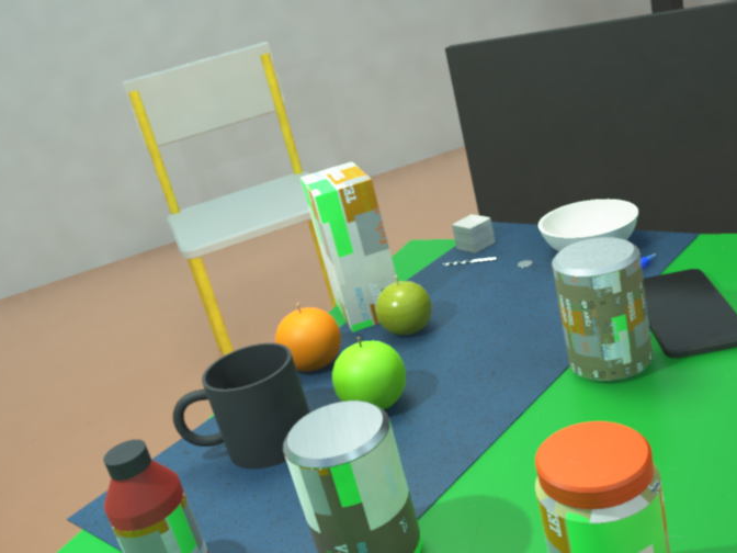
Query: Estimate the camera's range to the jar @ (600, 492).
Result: 17.6 in
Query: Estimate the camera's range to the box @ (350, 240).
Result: 36.2 in
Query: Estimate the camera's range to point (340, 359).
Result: 30.5 in
